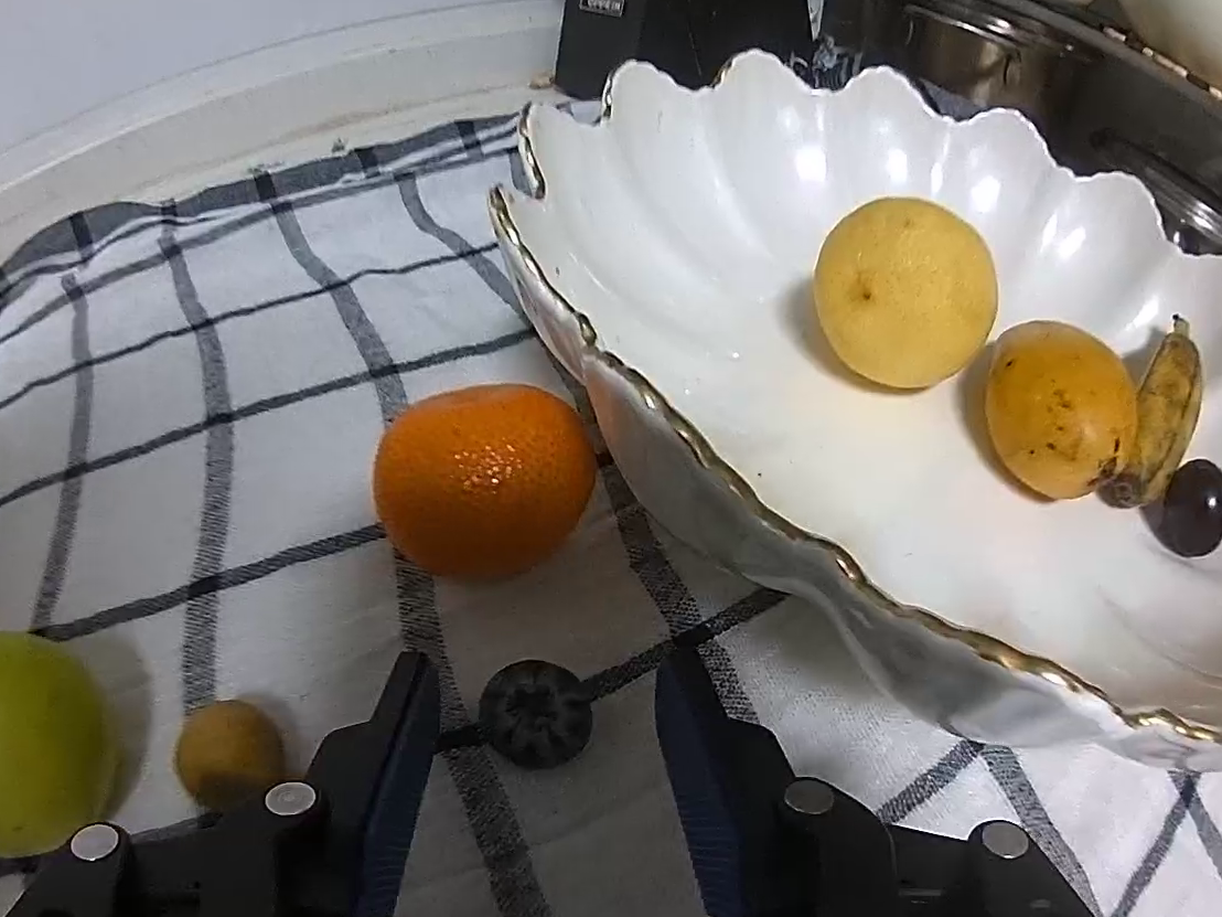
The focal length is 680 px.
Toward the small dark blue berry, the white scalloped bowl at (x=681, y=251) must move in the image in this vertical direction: down.
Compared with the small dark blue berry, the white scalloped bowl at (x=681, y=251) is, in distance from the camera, farther.
